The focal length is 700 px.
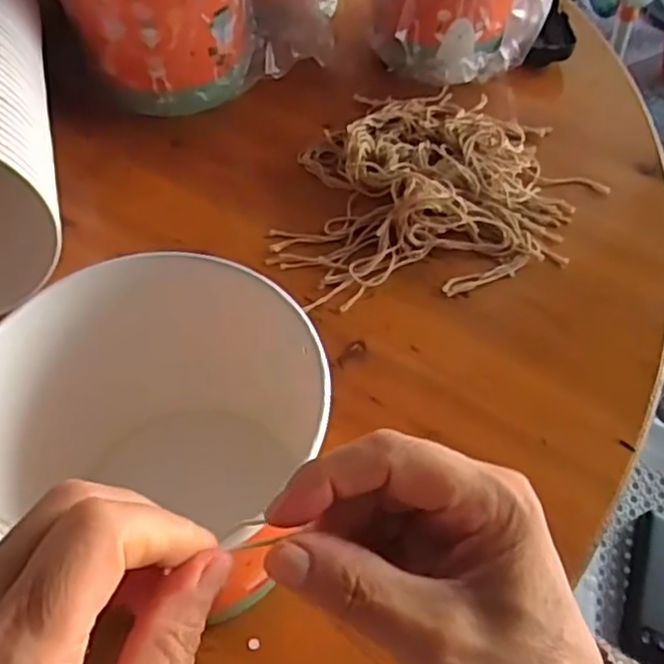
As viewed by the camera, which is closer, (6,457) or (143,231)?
(6,457)

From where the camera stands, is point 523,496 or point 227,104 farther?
point 227,104

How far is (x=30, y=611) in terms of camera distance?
15.5cm

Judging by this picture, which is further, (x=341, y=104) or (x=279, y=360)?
(x=341, y=104)

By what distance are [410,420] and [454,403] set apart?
32mm

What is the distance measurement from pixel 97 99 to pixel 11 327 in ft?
1.31

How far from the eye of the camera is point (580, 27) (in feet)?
2.26

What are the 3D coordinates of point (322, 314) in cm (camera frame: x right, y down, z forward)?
(-0.7, -1.2, 50.4)

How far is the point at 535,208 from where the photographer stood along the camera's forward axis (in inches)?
21.92

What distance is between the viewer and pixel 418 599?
0.20m

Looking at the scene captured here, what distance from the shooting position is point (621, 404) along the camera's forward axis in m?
0.45

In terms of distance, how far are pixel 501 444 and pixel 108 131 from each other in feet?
1.42

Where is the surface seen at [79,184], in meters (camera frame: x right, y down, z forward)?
(-0.205, -0.120, 0.579)

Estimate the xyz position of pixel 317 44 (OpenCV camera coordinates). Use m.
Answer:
(-0.013, -0.263, 0.650)

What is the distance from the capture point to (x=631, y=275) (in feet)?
1.69

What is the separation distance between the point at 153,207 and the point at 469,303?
26.5 centimetres

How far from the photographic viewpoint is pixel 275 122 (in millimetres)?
626

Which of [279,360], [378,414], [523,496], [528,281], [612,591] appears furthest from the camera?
[612,591]

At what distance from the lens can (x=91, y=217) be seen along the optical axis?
0.56 m

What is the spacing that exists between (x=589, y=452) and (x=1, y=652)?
1.195ft

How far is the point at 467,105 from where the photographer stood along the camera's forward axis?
0.65 metres

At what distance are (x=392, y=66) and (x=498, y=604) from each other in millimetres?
562

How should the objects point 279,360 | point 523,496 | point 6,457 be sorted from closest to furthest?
point 523,496 < point 6,457 < point 279,360
